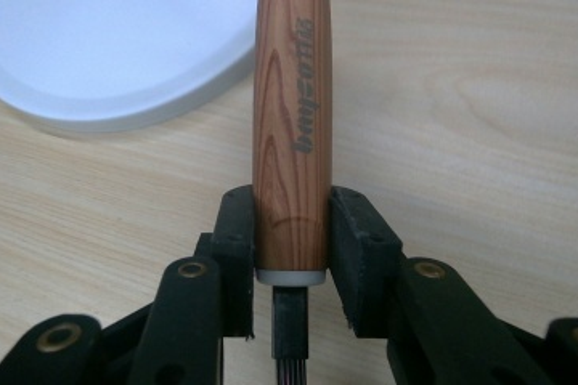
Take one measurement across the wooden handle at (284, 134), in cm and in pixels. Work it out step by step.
Actual size ≈ 1.9 cm
Endpoints: (255, 134), (332, 136)
Size in pixels = √((332 − 255)² + (136 − 134)²) = 77 px
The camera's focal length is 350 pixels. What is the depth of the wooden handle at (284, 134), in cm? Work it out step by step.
Distance from the camera = focal length × actual size / size in pixels = 350 × 1.9 / 77 = 8.6 cm
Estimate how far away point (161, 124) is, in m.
0.17
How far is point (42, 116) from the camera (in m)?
0.17
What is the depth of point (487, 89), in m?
0.14
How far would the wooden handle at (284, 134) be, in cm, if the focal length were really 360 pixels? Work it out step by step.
Distance from the camera = focal length × actual size / size in pixels = 360 × 1.9 / 77 = 8.9 cm
